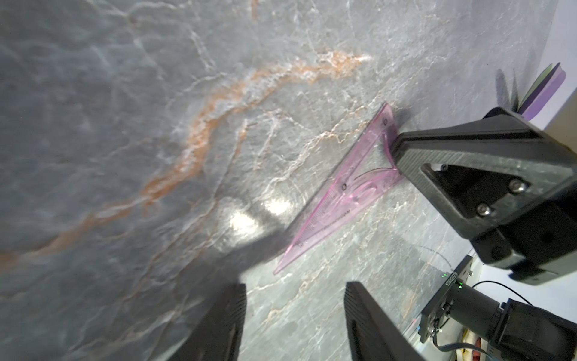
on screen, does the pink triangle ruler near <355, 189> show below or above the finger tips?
above
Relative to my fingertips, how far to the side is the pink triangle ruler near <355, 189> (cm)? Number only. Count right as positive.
+4.2
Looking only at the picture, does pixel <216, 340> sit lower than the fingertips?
yes
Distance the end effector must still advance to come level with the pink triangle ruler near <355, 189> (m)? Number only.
0.052
